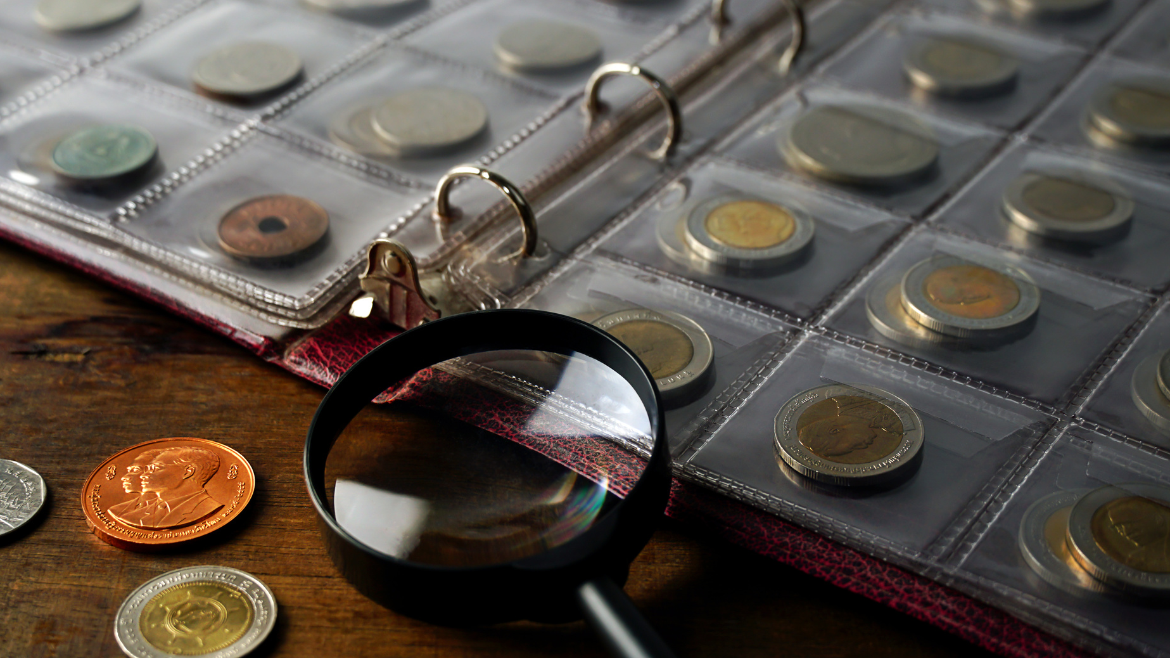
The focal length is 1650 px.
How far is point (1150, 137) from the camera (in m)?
0.347
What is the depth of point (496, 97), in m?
0.370
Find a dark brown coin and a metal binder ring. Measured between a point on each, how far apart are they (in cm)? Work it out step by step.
Dark brown coin: pixel (272, 227), depth ≈ 32.8 cm
Metal binder ring: pixel (502, 187), depth ≈ 31.0 cm
Difference across the image ≈ 4.7 cm
Depth difference = 32.8 - 31.0 = 1.8 cm
Distance = √(difference across the image² + depth difference²) = √(4.7² + 1.8²) = 5.0 cm
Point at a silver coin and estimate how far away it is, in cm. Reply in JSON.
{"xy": [195, 619], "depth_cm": 26.9}
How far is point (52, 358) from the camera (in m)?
0.318
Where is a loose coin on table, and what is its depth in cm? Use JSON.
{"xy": [166, 492], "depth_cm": 28.8}
